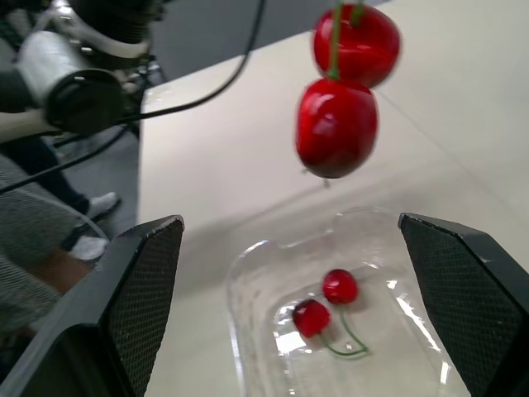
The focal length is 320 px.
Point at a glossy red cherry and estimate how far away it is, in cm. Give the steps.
Location: (311, 316)
Edge pixels: (297, 304), (322, 329)
Size in the image = √((322 - 297)² + (329 - 304)²) = 35 px
Real size ≈ 2.7 cm
Distance from the camera = focal length · real size / size in the image = 320 · 2.7 / 35 = 24.7 cm
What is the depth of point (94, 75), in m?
0.246
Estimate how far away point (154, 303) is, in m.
0.075
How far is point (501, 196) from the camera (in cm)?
30.5
